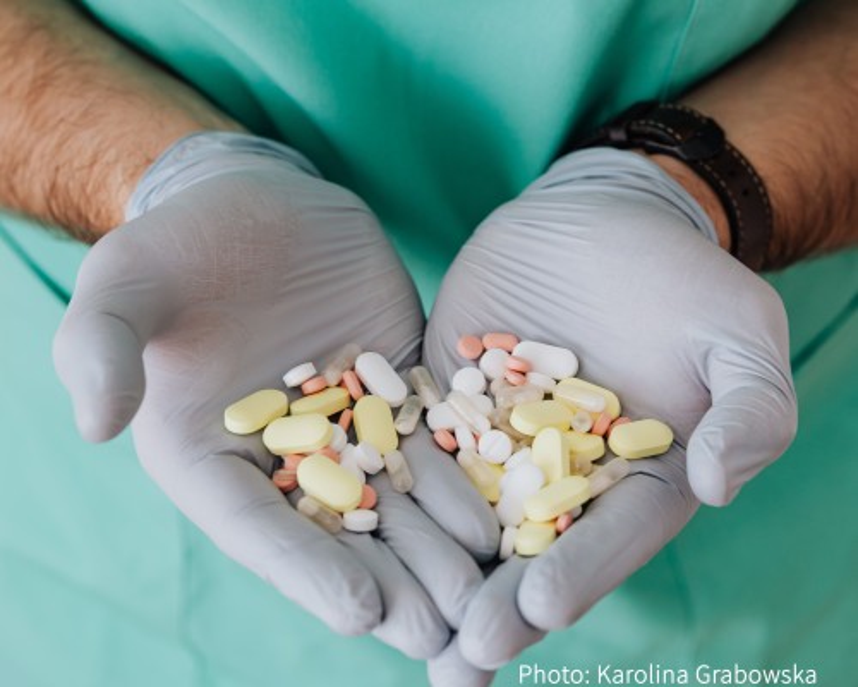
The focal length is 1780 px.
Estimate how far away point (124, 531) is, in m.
0.601
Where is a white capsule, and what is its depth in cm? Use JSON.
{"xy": [548, 359], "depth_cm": 55.9}
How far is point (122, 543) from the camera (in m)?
0.602
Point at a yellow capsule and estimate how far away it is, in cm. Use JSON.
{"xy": [254, 411], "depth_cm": 53.0}
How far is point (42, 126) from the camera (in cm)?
62.1
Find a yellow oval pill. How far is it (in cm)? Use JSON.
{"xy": [297, 435], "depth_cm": 53.2}
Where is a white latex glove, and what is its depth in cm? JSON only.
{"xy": [637, 346], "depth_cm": 53.8}
